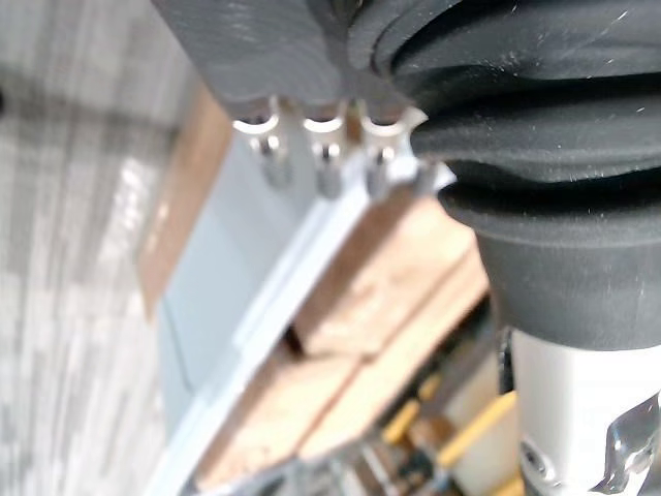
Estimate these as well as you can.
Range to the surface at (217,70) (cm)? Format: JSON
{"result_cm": 8.4}
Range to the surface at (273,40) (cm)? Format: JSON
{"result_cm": 7.5}
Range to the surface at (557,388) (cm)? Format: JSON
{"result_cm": 7.4}
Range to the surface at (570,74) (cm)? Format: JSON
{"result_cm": 4.8}
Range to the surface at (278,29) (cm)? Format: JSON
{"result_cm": 7.2}
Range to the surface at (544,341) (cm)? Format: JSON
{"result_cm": 7.3}
